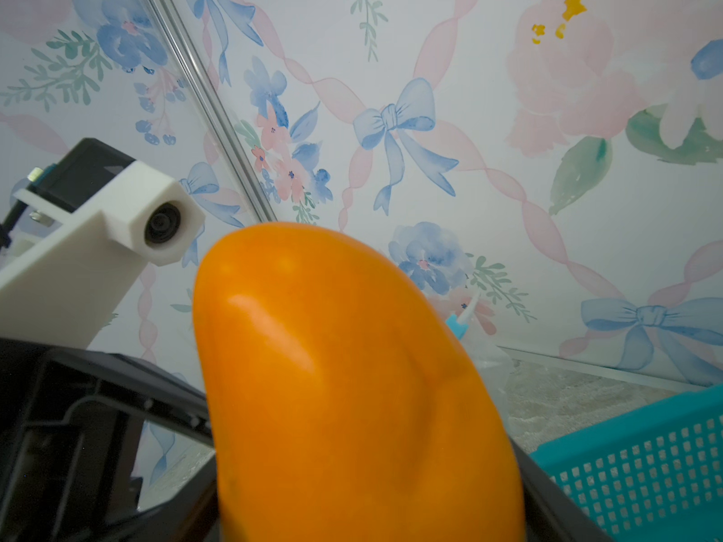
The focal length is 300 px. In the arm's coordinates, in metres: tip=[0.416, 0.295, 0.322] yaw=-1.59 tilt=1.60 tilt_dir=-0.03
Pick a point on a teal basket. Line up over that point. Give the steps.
Teal basket: pixel (708, 465)
Going straight down, the gripper lands at: (376, 444)
Offset right in the picture ~ 0.222 m
Offset up in the picture ~ 0.114 m (as if seen from straight overhead; perspective puts the point's pixel below the landing spot)
Picture right, in the arm's axes = (cos(yaw), sin(yaw)) = (cos(-1.59), sin(-1.59)) = (-0.019, -1.000)
Picture up, in the arm's axes = (-sin(yaw), cos(yaw)) = (1.000, -0.019)
Move = offset right * picture right + offset up * picture up = 0.222 * (-0.019, -1.000) + 0.114 * (1.000, -0.019) = (0.110, -0.224) m
Goal = tip + move = (0.416, 0.295) + (0.110, -0.224) = (0.526, 0.071) m
Distance to move = sqrt(0.110**2 + (-0.224)**2) = 0.250 m
Already lined up (within 0.02 m)? 0.250 >= 0.02, so no
